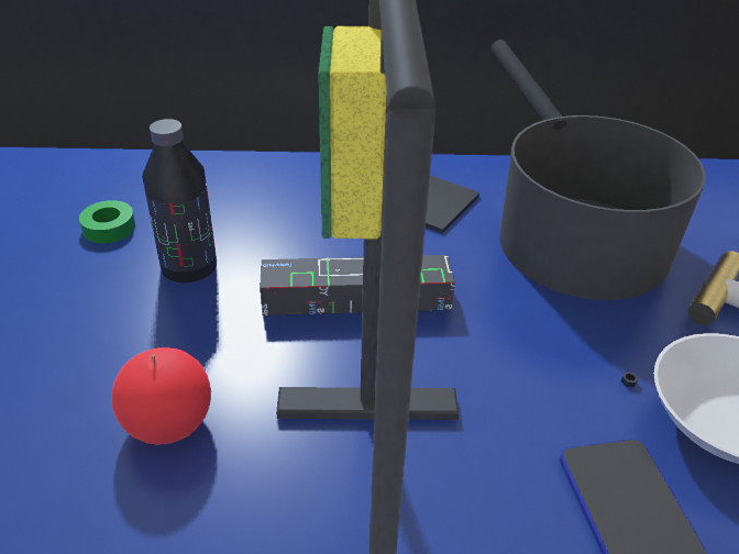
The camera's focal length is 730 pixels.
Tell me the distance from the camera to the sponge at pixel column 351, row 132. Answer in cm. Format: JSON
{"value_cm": 40.3}

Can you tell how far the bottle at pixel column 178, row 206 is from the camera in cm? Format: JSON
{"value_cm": 72.3}

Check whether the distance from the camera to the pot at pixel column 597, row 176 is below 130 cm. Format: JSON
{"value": true}

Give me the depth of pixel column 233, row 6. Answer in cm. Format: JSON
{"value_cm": 114.0}

